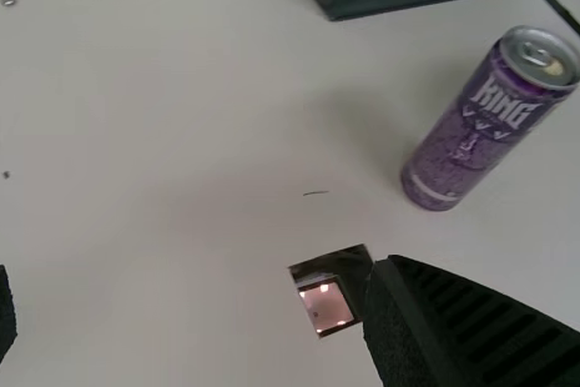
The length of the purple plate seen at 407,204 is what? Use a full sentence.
There isn't a purple plate in this view.
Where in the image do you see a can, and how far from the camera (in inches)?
492,121, 12.7 in
